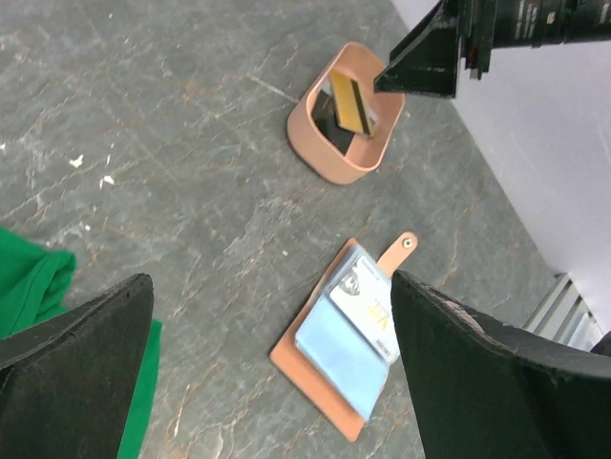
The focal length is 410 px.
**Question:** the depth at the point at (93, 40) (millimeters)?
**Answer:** approx. 334 mm

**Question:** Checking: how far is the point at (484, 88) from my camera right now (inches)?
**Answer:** approx. 27.4 in

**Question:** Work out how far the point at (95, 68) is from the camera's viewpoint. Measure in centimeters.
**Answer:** approx. 32.6 cm

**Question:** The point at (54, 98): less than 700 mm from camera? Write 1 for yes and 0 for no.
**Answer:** 1

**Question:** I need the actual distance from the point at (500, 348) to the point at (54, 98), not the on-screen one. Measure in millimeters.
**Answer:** approx. 333 mm

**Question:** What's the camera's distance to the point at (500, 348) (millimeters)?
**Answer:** approx. 83 mm

